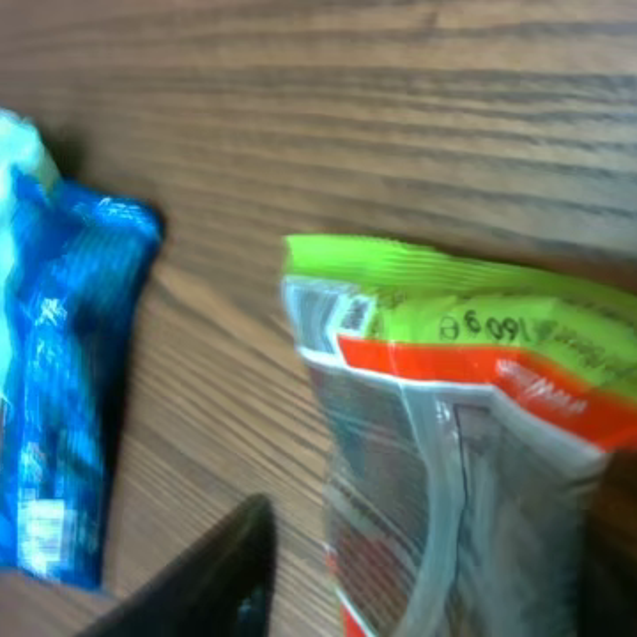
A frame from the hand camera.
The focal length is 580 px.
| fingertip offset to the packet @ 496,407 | 2.0 centimetres to the right, 0.3 centimetres up, 3.1 centimetres forward. |
